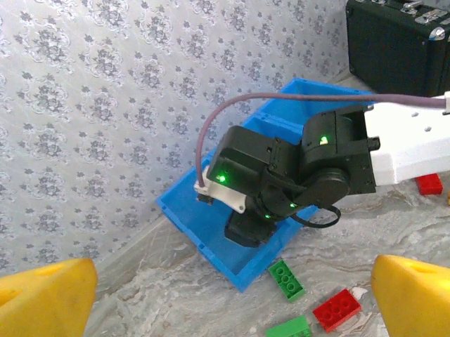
If the image were flipped top to bottom before planning, on which side, left or right, would the red lego near column 342, row 305 appear?
A. left B. right
B
Which side of the red lego near column 342, row 305 would you tap to send it toward the middle of the picture, right or left?
A. right B. left
A
